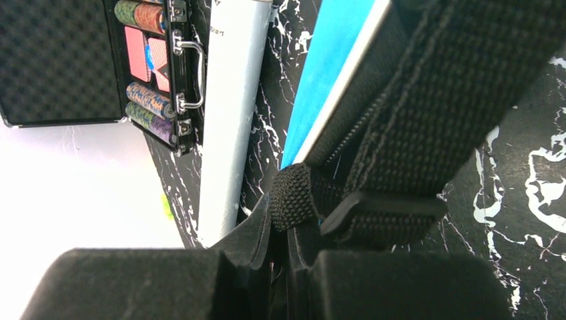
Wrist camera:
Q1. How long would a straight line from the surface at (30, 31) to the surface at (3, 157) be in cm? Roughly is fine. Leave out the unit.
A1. 25

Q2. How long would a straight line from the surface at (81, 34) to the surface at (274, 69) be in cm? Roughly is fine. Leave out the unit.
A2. 43

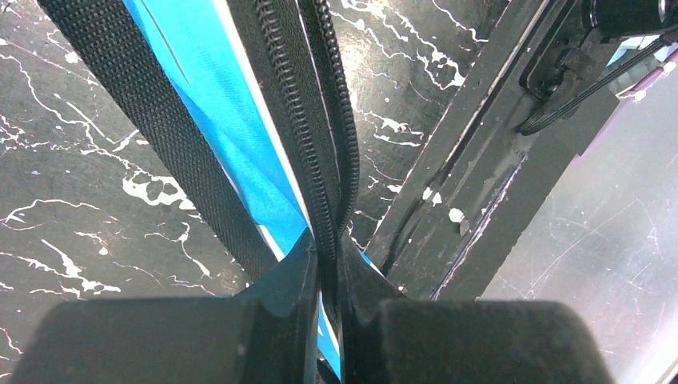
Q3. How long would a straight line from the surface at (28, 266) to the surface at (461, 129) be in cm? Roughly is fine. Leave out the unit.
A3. 36

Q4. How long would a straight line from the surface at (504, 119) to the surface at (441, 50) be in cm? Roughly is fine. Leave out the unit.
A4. 9

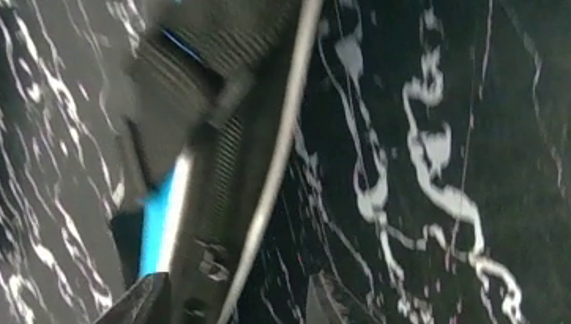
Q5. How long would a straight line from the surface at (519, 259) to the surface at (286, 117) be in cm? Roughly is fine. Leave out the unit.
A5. 21

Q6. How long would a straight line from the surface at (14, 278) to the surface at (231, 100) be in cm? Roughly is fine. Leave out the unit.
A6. 57

